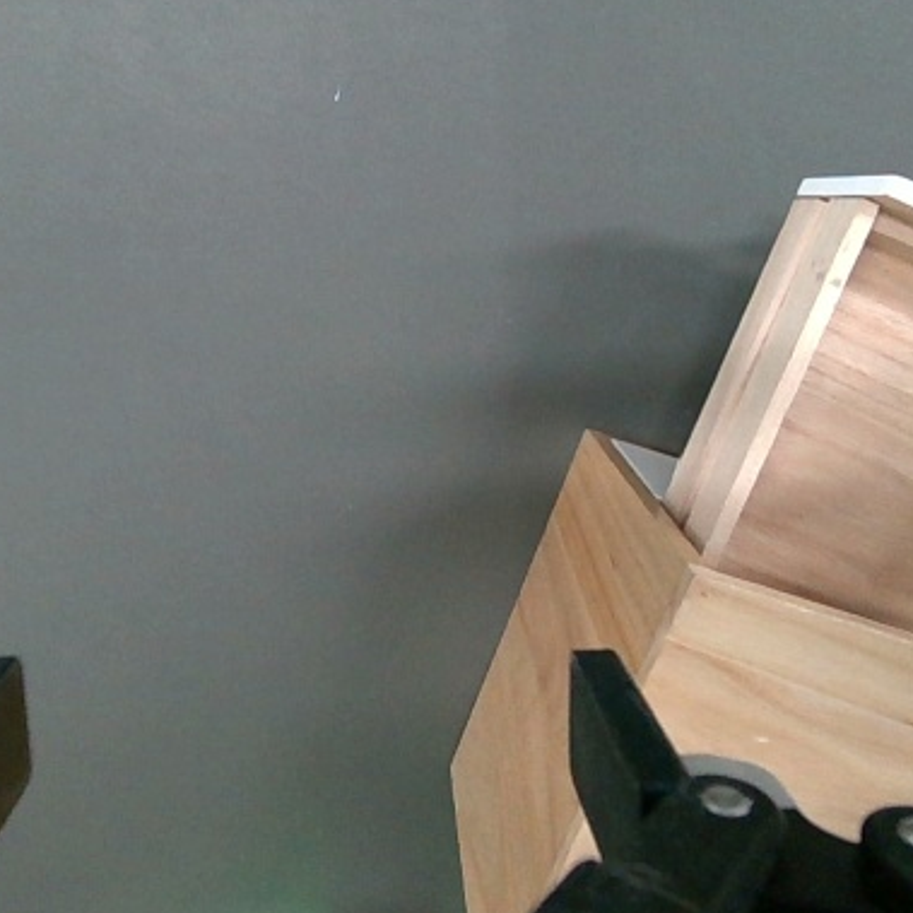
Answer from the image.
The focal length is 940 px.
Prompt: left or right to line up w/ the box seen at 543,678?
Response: right

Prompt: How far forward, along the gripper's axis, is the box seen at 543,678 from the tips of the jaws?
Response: 13.3 inches

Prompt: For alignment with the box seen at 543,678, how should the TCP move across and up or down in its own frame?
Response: right 4.3 inches / down 5.6 inches

